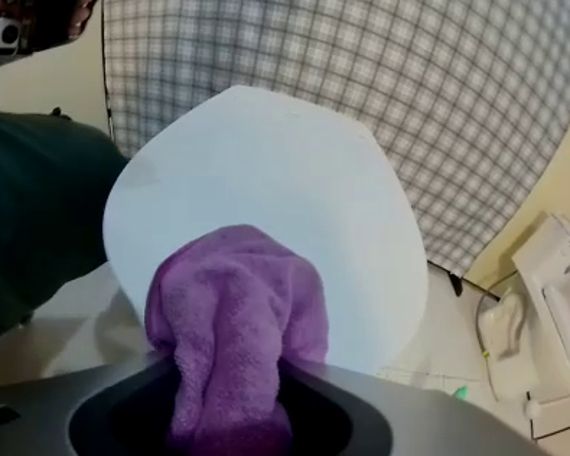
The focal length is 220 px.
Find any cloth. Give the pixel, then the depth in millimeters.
(235, 321), 82 millimeters
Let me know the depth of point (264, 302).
92 millimeters
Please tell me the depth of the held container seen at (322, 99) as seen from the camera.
not in frame
